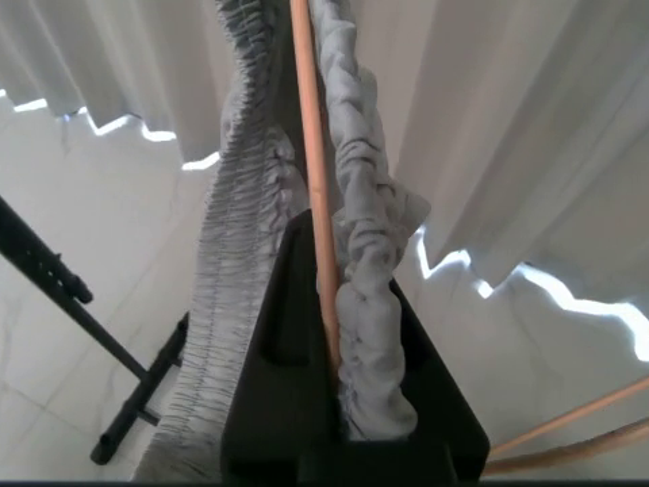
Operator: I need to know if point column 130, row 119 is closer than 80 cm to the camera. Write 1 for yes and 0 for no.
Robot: 0
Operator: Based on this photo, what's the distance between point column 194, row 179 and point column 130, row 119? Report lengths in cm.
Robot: I get 36.0 cm.
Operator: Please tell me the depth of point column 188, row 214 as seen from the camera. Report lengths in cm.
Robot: About 131.4 cm from the camera.
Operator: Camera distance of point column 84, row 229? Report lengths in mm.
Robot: I'd say 1263 mm.
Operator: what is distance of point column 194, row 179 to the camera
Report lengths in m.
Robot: Roughly 1.382 m from the viewpoint.
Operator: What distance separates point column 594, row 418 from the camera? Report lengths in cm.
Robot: Approximately 109.6 cm.
